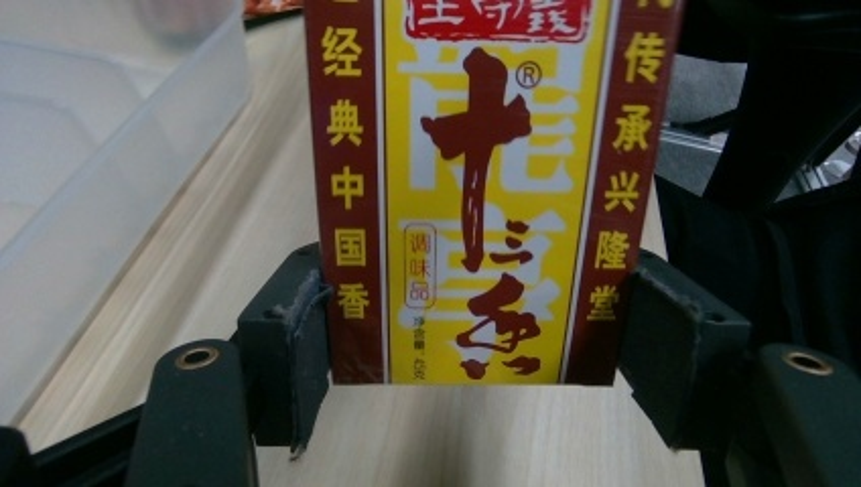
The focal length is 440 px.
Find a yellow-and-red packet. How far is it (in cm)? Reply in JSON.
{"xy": [488, 98], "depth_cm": 7.2}
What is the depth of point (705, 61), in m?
1.69
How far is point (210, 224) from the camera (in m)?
0.19
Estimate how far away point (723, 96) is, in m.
1.55
